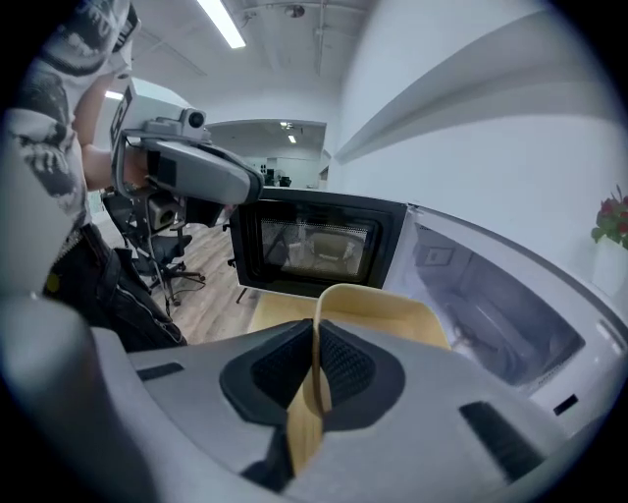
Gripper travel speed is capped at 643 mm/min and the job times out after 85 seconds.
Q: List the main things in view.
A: Microwave, yellowish container, grippers, person, office chair, red flowers
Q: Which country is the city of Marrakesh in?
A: Morocco
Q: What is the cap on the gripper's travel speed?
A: 643 mm/min
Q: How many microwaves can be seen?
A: There is one microwave.
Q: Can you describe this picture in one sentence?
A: A gripper holds the edge of a yellowish container in front of an open microwave, while a person holding another gripper device stands to the left.
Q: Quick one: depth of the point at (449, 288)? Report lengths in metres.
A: 0.331 meters
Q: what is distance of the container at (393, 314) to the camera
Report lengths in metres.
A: 0.154 meters
